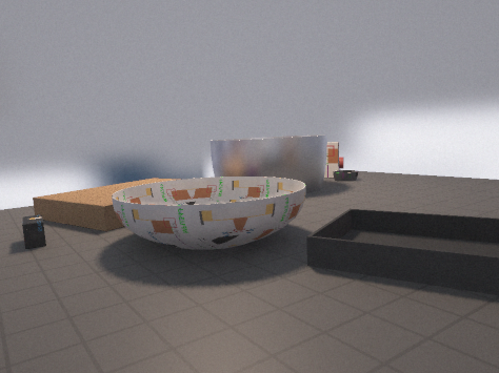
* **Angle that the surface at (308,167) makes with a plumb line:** 6°
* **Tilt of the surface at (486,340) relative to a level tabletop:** 0°
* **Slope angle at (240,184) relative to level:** 82°
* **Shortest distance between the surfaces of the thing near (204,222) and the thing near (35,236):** 0.087m
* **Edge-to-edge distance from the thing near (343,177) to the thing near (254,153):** 0.058m
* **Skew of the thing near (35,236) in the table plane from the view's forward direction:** 31°
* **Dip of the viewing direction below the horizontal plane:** 8°
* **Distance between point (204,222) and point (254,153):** 0.370m
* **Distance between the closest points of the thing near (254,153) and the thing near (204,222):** 0.153m
